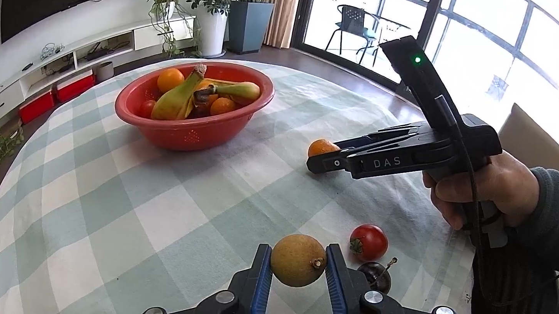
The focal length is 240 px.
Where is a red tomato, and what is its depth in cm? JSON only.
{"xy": [369, 242], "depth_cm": 17.5}
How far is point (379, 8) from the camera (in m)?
2.685
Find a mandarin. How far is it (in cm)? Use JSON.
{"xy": [321, 147], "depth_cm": 24.3}
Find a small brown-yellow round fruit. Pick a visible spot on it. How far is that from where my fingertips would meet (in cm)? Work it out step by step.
Where the fingertips would meet: pixel (297, 252), depth: about 13.1 cm
Small brown-yellow round fruit: pixel (298, 260), depth: about 10.5 cm
Forward = object depth - fingertip depth = 10.5 - 13.1 = -2.6 cm
Right of the fingertips: about 0.1 cm
Down from the fingertips: about -0.3 cm
Distance = sqrt(forward^2 + right^2 + down^2) = sqrt((-2.6)^2 + 0.1^2 + (-0.3)^2) = 2.6 cm
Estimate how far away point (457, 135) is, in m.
0.138
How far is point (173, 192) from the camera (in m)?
0.200
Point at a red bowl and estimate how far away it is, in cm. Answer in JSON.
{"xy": [197, 133], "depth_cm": 20.9}
